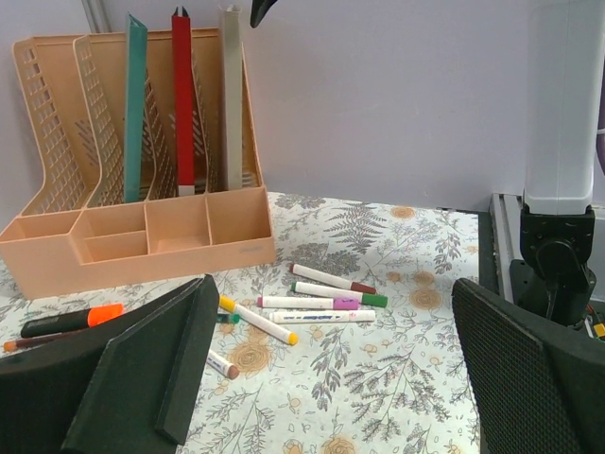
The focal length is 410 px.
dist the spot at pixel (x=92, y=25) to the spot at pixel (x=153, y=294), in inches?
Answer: 21.6 in
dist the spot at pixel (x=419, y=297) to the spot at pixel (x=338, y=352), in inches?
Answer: 5.2 in
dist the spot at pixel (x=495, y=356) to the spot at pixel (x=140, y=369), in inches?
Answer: 3.5 in
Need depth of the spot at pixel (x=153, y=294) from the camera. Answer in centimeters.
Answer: 54.0 cm
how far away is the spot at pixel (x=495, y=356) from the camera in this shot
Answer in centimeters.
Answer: 10.2 cm
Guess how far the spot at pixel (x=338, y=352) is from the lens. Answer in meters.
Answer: 0.432 m
